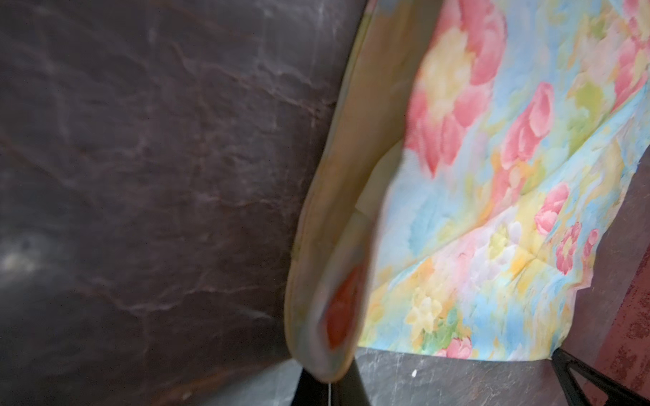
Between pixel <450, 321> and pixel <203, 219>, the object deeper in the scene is pixel <450, 321>.
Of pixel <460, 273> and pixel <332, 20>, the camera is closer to pixel <332, 20>.
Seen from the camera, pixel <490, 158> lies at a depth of 10 centimetres.
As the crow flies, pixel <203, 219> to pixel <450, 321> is 14 centimetres.
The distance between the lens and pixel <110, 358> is 7 centimetres.
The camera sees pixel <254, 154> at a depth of 7 centimetres.
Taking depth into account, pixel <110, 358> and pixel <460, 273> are 15 centimetres apart.
